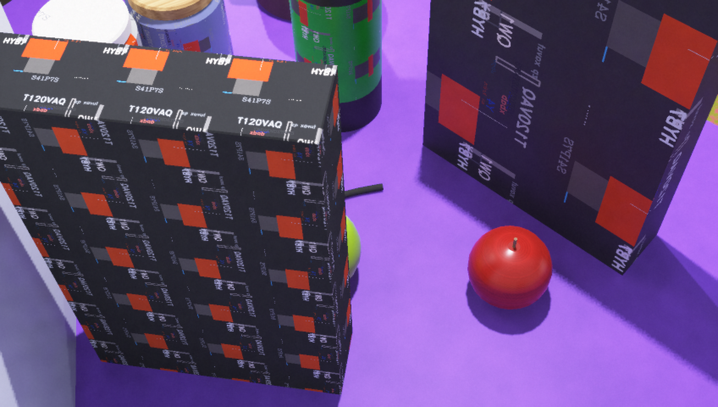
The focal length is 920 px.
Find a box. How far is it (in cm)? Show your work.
Location: (185, 204)
Edges: (9, 197), (346, 230)
Size in the image = √((346 − 9)² + (230 − 197)²) = 339 px
True size ≈ 20.1 cm
Depth = focal length × true size / size in the image = 920 × 20.1 / 339 = 54.5 cm
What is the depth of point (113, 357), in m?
0.694
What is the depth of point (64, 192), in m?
0.517
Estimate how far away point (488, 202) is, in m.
0.785
